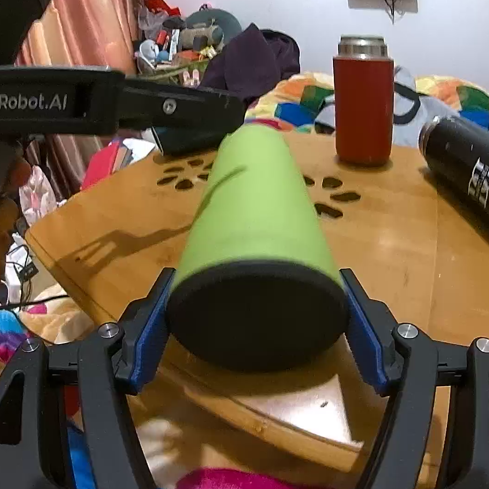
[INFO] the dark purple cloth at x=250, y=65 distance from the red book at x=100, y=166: 62.5cm
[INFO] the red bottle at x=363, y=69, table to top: 12.3cm
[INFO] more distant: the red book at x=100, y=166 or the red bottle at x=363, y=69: the red book
